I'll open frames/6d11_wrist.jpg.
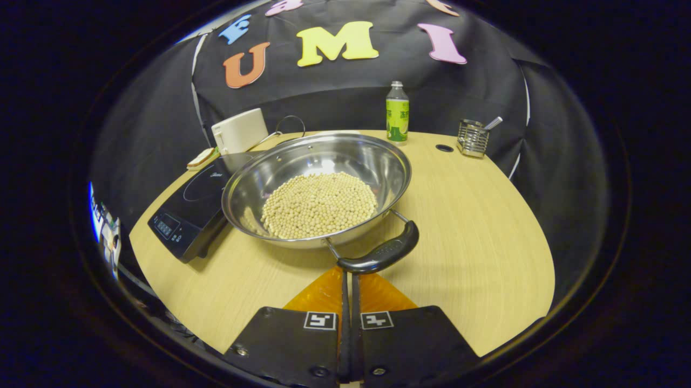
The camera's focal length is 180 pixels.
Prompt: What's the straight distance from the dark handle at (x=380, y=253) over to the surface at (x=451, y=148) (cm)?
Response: 47.9 cm

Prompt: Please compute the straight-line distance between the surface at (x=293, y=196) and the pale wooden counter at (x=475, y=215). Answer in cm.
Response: 30.4 cm

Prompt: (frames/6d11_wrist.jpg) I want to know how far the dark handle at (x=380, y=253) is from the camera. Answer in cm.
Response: 12.6 cm

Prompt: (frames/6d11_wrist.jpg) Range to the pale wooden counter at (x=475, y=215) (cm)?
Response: 22.1 cm

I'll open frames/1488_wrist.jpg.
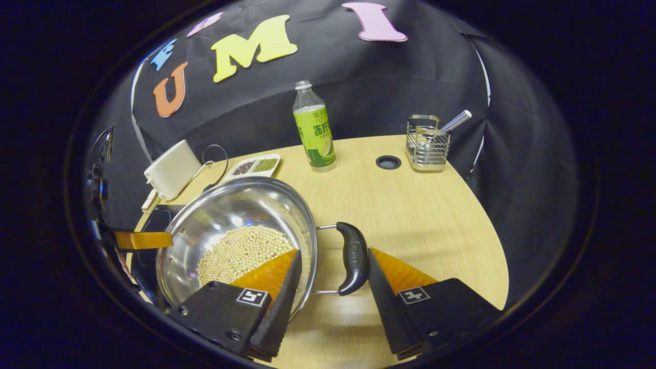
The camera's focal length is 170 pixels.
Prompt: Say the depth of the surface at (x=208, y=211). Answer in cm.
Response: 23.5 cm

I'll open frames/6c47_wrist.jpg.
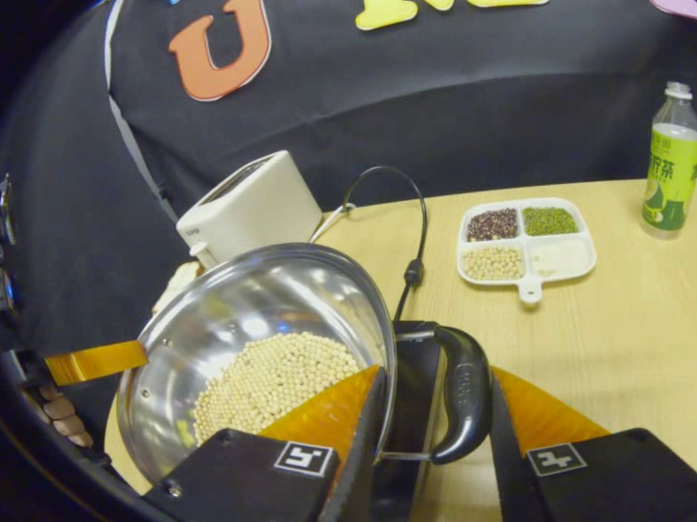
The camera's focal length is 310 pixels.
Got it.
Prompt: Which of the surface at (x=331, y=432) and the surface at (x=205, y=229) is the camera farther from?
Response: The surface at (x=205, y=229)

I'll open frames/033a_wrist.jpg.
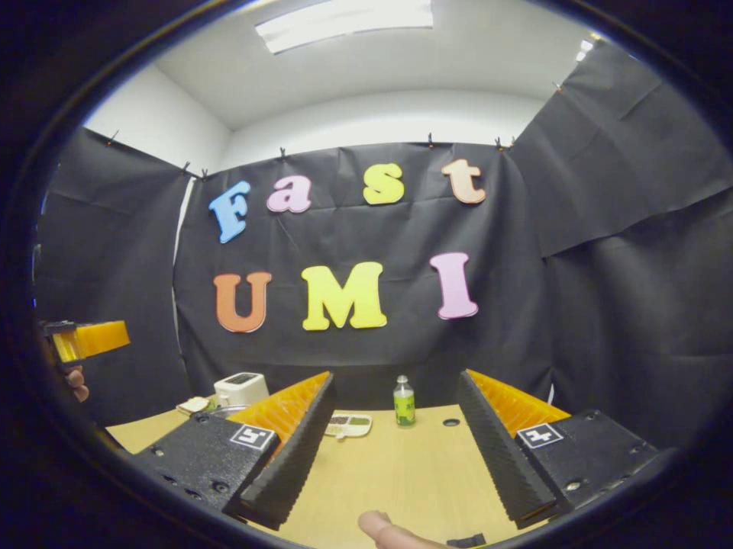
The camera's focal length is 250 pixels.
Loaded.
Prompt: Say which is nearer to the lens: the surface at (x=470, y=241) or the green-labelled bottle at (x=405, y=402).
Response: The green-labelled bottle at (x=405, y=402)

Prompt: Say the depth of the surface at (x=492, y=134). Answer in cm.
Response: 127.6 cm

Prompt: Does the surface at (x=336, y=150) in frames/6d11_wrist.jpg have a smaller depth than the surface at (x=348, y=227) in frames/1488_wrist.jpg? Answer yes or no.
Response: No

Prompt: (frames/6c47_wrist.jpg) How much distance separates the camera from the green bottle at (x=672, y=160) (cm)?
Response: 15.9 cm

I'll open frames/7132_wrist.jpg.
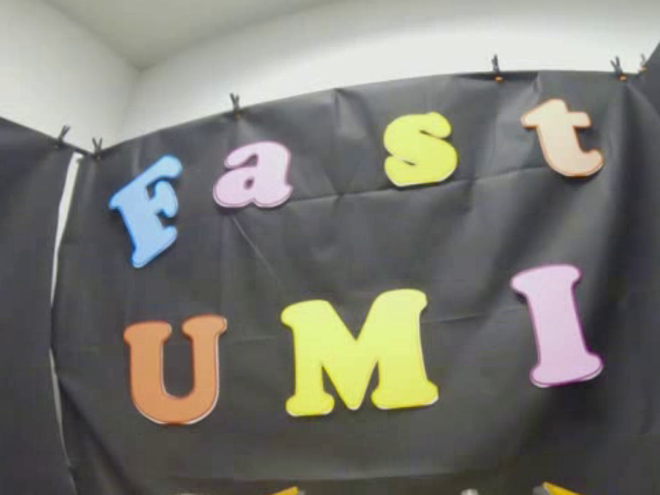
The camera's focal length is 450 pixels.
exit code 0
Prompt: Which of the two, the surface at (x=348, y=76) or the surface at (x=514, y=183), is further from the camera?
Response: The surface at (x=348, y=76)

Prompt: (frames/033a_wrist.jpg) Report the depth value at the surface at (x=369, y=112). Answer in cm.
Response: 144.6 cm

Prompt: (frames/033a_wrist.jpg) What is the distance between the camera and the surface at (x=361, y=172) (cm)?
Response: 113.2 cm

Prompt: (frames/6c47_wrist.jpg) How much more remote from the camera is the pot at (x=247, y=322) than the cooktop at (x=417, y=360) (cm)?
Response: 6.0 cm

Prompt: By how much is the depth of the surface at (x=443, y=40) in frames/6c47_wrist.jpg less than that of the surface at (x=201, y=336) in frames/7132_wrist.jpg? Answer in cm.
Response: 70.4 cm

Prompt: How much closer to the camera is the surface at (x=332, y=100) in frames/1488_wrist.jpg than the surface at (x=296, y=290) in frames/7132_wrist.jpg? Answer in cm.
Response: 59.6 cm

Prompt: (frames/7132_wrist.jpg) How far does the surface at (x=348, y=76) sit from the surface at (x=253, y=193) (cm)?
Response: 65.0 cm

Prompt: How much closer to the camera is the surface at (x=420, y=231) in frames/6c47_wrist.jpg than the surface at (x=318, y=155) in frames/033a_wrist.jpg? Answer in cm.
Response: 72.1 cm

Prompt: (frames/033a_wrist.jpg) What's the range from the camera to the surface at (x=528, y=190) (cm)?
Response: 97.0 cm

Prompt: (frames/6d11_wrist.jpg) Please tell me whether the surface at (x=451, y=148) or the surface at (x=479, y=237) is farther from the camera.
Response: The surface at (x=451, y=148)

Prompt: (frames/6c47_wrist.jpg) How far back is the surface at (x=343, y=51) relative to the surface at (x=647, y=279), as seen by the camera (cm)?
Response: 24.6 cm

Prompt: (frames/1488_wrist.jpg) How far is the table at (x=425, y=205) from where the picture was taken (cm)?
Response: 23.2 cm

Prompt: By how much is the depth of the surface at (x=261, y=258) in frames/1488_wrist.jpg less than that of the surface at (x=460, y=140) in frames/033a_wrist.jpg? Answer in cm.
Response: 101.8 cm

